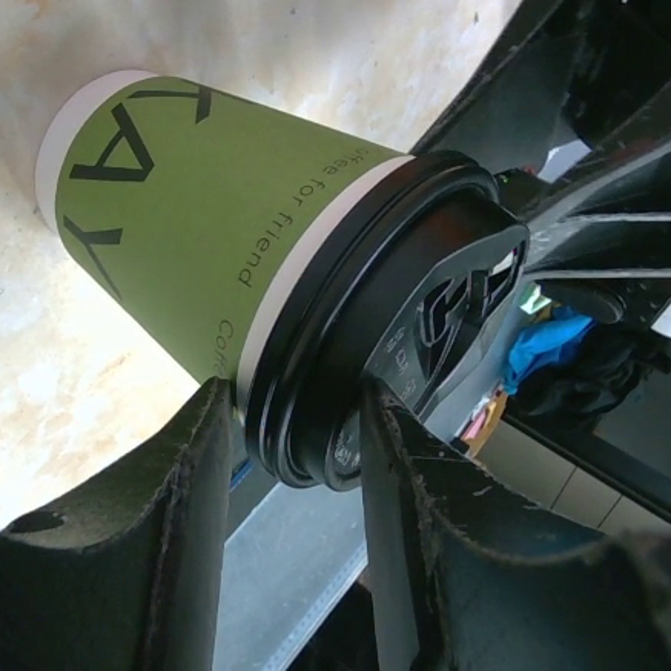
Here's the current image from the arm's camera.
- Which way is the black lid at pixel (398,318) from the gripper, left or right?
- Should be right.
